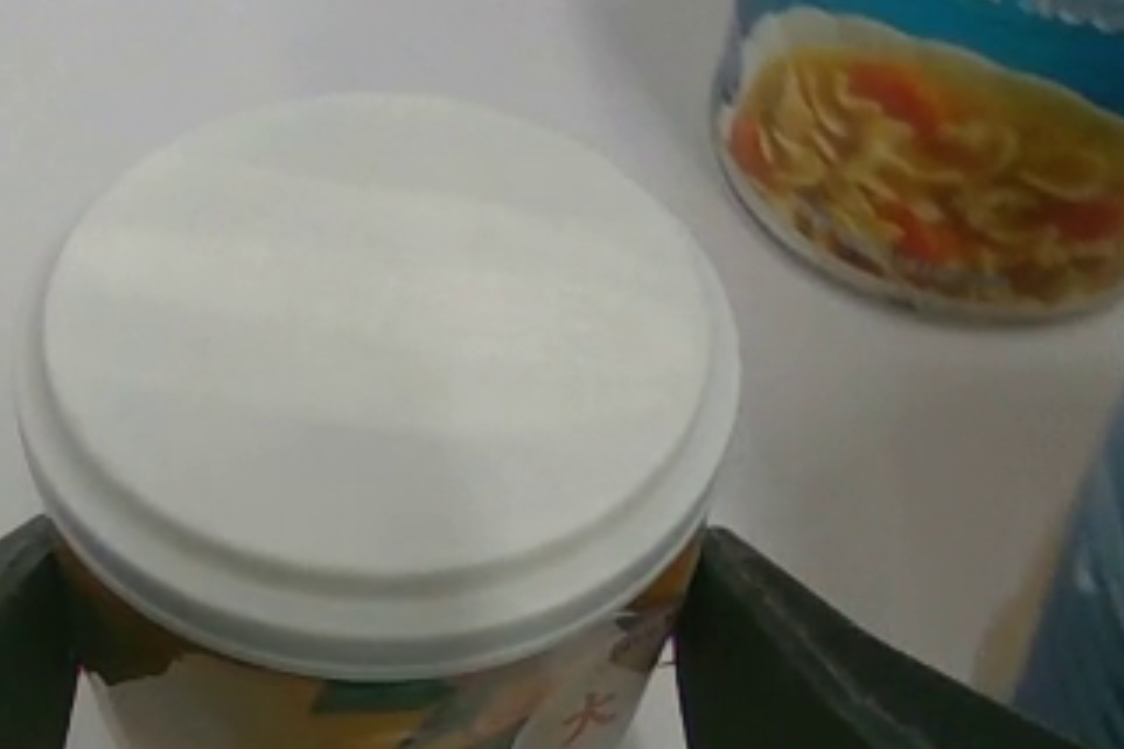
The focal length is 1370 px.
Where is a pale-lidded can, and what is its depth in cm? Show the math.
Position in the image: (379, 372)
Endpoints: (20, 379), (670, 618)
Apparent size = √((670 − 20)² + (618 − 379)²) = 693 px
Real size ≈ 6.2 cm
Depth = focal length × real size / apparent size = 1370 × 6.2 / 693 = 12.3 cm
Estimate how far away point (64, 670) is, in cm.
14.0
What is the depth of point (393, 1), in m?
0.259
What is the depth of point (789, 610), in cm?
11.8
